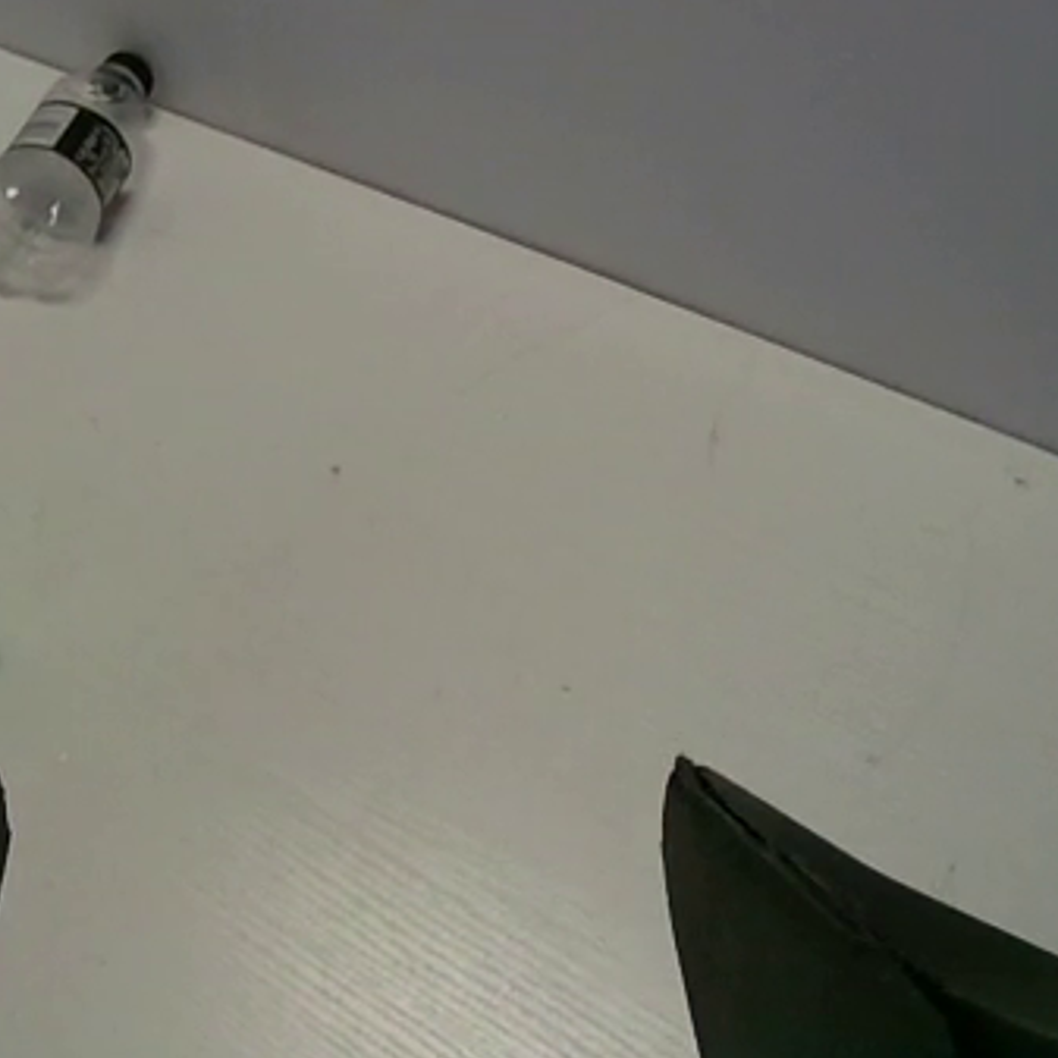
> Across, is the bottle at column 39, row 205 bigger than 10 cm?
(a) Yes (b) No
b
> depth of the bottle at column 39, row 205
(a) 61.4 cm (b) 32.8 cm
a
